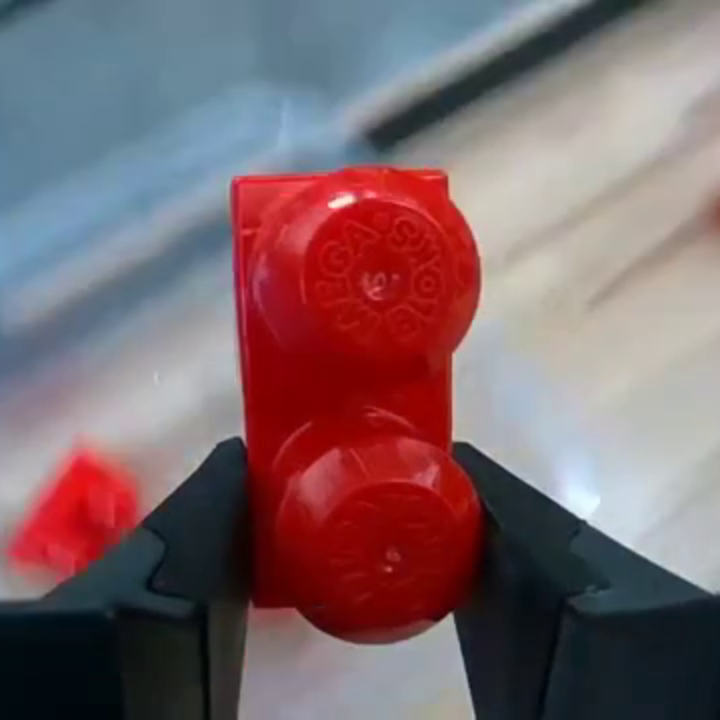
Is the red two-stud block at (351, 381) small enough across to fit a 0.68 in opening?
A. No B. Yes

A. No

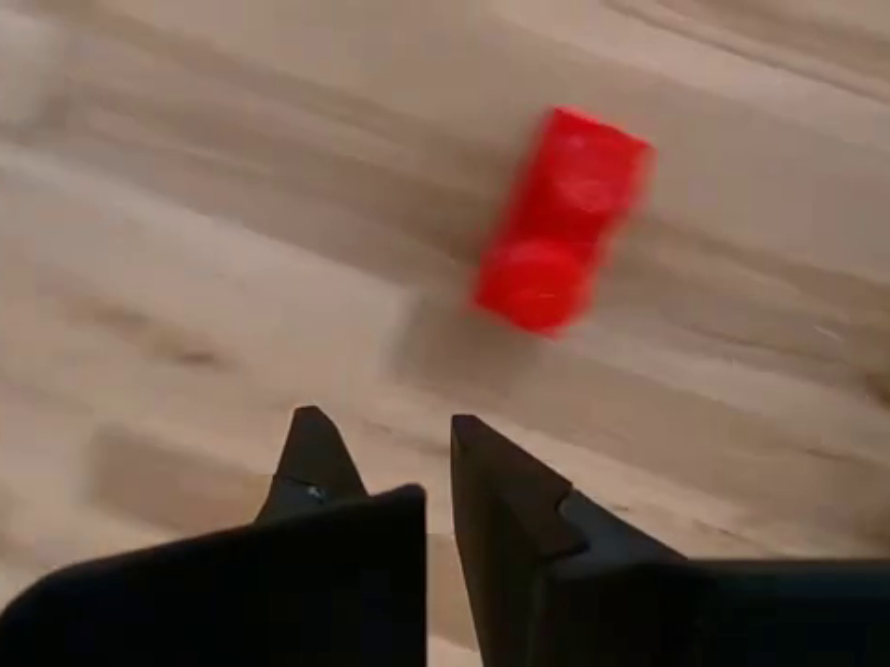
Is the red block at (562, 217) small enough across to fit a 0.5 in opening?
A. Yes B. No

B. No

